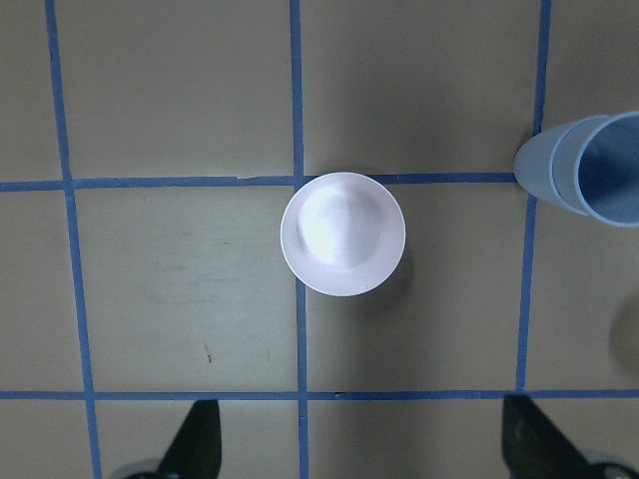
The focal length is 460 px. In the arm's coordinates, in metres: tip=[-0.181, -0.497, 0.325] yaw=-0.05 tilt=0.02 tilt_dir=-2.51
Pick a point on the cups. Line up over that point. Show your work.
Cups: at (589, 171)
Spot straight below the gripper: (340, 257)
Error right in the image ≈ 0.233 m
Error up in the image ≈ 0.084 m
Image right, in the arm's axes = (cos(yaw), sin(yaw)) = (cos(-0.05), sin(-0.05)) = (0.999, -0.050)
Image up, in the arm's axes = (-sin(yaw), cos(yaw)) = (0.050, 0.999)
Move = error right * image right + error up * image up = 0.233 * (0.999, -0.050) + 0.084 * (0.050, 0.999) = (0.237, 0.072) m
New position = tip + move = (-0.181, -0.497) + (0.237, 0.072) = (0.056, -0.425) m
Length of the move = sqrt(0.237^2 + 0.072^2) = 0.248 m
Lined up to begin with (within 0.02 m)? 0.248 >= 0.02, so no
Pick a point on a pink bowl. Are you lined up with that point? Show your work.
Pink bowl: at (342, 233)
Spot straight below the gripper: (340, 257)
Error right in the image ≈ 0.003 m
Error up in the image ≈ 0.026 m
Image right, in the arm's axes = (cos(yaw), sin(yaw)) = (cos(-0.05), sin(-0.05)) = (0.999, -0.050)
Image up, in the arm's axes = (-sin(yaw), cos(yaw)) = (0.050, 0.999)
Move = error right * image right + error up * image up = 0.003 * (0.999, -0.050) + 0.026 * (0.050, 0.999) = (0.004, 0.026) m
New position = tip + move = (-0.181, -0.497) + (0.004, 0.026) = (-0.177, -0.471) m
Length of the move = sqrt(0.004^2 + 0.026^2) = 0.026 m
Lined up (within 0.02 m)? 0.026 >= 0.02, so no
